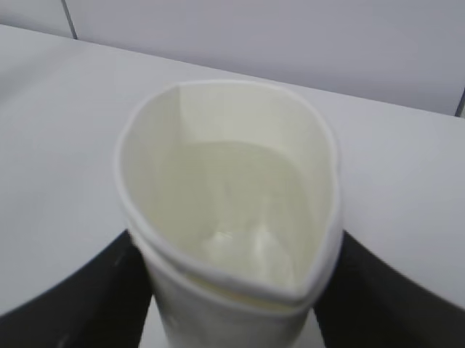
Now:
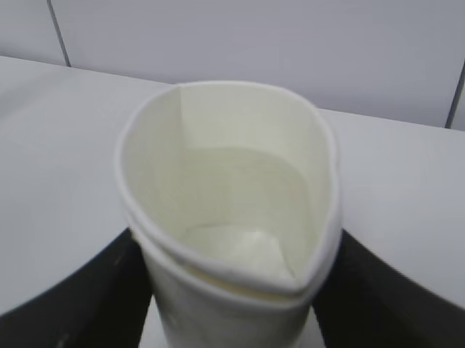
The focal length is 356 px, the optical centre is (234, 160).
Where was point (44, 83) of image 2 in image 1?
[51, 57]
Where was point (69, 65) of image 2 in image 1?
[75, 37]
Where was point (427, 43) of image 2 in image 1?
[441, 30]
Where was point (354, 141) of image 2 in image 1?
[360, 130]
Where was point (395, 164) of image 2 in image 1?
[399, 155]
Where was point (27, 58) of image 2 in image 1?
[32, 28]
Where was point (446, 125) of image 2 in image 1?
[456, 113]
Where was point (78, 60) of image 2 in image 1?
[84, 32]
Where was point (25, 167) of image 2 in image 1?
[36, 149]
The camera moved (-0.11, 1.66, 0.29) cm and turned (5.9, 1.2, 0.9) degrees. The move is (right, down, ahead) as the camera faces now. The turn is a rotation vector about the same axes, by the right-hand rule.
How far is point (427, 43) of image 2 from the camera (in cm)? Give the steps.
Match in image 1: (441, 30)
Lens distortion: small
With the camera's turn undone = (441, 30) rotated by (-5.9, -1.2, -0.9) degrees = (423, 68)
Parallax in y = 68 - 43 = 25 px
Pixels from centre = 68 - 160 = -92 px
Depth = (focal length * move down - pixels from centre * move ahead) / parallax = (356 * 1.66 - (-92) * 0.29) / 25 = (590.96 - (-26.68)) / 25 = 617.64 / 25 = 24.7 cm
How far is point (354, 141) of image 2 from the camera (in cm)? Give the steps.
Match in image 1: (360, 130)
Lens distortion: small
With the camera's turn undone = (360, 130) rotated by (-5.9, -1.2, -0.9) degrees = (351, 165)
Parallax in y = 165 - 141 = 24 px
Pixels from centre = 165 - 160 = 5 px
Depth = (focal length * move down - pixels from centre * move ahead) / parallax = (356 * 1.66 - 5 * 0.29) / 24 = (590.96 - 1.45) / 24 = 589.51 / 24 = 24.6 cm
